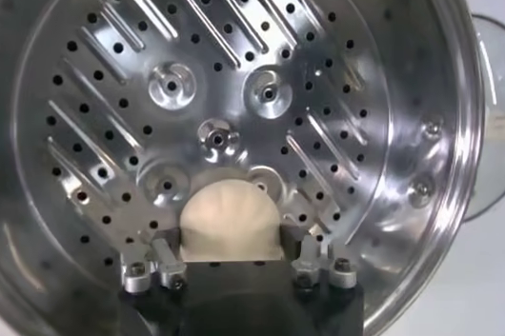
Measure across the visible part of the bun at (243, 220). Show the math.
True span ≈ 7.4 cm
Edges: (180, 220), (280, 220)
Apparent span = 280 − 180 = 100 px
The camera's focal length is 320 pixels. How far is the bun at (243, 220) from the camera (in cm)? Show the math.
Depth = focal length × true span ÷ apparent span = 320 × 7.4 ÷ 100 = 23.7 cm
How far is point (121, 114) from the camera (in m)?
0.222
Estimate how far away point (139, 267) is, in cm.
15.6
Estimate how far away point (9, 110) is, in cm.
19.7
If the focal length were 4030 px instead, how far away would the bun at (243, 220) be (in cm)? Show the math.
Depth = focal length × true span ÷ apparent span = 4030 × 7.4 ÷ 100 = 298.2 cm
